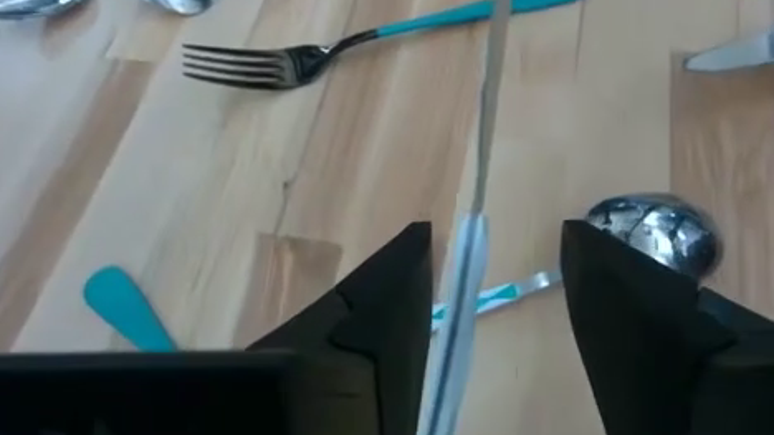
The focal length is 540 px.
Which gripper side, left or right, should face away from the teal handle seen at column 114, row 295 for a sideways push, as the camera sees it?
Right
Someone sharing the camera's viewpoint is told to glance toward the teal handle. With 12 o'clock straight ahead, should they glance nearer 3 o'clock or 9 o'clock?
9 o'clock
